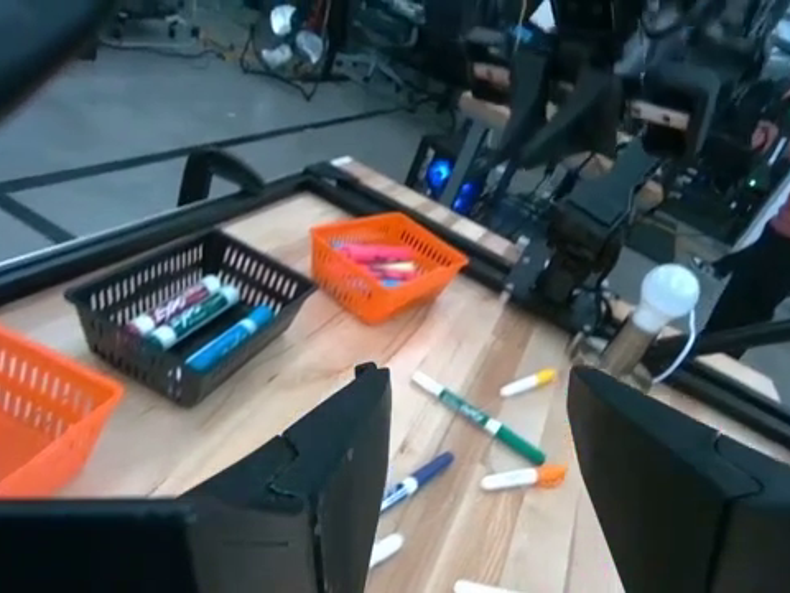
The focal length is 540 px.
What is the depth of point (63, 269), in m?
0.42
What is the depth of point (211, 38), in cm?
431.4
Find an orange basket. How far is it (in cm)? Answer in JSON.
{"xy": [10, 406], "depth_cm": 31.0}
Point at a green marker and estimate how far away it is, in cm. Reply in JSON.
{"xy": [511, 438], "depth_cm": 46.2}
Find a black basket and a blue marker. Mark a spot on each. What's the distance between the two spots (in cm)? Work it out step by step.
Black basket: at (124, 294), depth ≈ 39.0 cm
Blue marker: at (430, 470), depth ≈ 39.6 cm
Offset in the image plane ≈ 26.1 cm
Depth offset = 39.6 - 39.0 = 0.6 cm
Straight-line distance = √(offset in the image plane² + depth offset²) = √(26.1² + 0.6²) = 26.1 cm
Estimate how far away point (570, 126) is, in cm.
35.7
